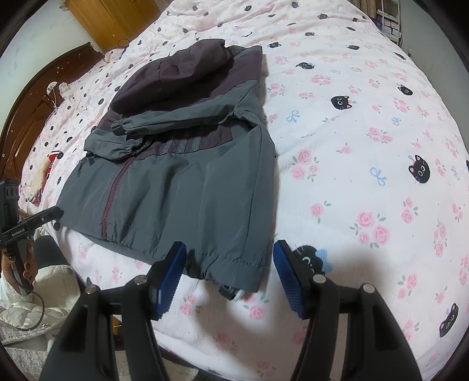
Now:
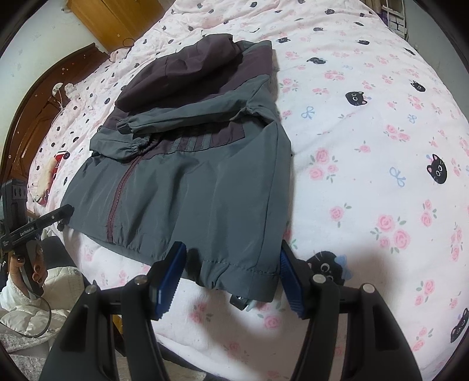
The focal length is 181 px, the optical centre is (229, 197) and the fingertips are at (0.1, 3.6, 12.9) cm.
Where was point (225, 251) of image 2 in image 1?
[214, 244]
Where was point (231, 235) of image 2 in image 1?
[217, 229]
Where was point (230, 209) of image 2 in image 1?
[217, 206]
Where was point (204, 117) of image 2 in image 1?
[195, 121]
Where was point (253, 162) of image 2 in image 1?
[238, 163]
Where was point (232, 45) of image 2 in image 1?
[223, 50]
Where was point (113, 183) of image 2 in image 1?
[107, 183]
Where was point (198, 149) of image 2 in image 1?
[188, 151]
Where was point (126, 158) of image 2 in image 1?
[119, 158]
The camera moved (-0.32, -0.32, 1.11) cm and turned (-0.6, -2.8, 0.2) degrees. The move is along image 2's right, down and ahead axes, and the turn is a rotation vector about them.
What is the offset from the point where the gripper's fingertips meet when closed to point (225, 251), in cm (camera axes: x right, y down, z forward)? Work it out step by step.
Same point in image 1: (214, 244)
Lens distortion: small
With the camera's turn undone = (214, 244) rotated by (0.6, 2.8, -0.2) degrees = (223, 242)
Disparity in y = 242 - 251 = -9 px, too small to triangulate
Depth ≈ 11.4 cm
Right of the camera = (x - centre x) * depth / focal length = (225 - 229) * 11.4 / 181 = -0.3 cm
Down from the camera = (y - centre y) * depth / focal length = (251 - 197) * 11.4 / 181 = 3.4 cm
From the fingertips = (right, down, depth) - fingertips = (-0.3, 3.4, 11.4) - (0.1, 3.6, 12.9) = (-0.4, -0.2, -1.5) cm
Would the fingertips close on that exact spot? yes
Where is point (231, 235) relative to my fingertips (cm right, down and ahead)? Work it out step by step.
Same point in image 1: (217, 229)
Lens distortion: small
With the camera's turn undone = (217, 229) rotated by (0.6, 2.8, -0.2) degrees = (226, 227)
Disparity in y = 227 - 235 = -8 px, too small to triangulate
Depth ≈ 11.7 cm
Right of the camera = (x - centre x) * depth / focal length = (231 - 229) * 11.7 / 181 = 0.1 cm
Down from the camera = (y - centre y) * depth / focal length = (235 - 197) * 11.7 / 181 = 2.5 cm
From the fingertips = (right, down, depth) - fingertips = (0.1, 2.5, 11.7) - (0.1, 3.6, 12.9) = (0.0, -1.1, -1.2) cm
Would the fingertips close on that exact spot? maybe
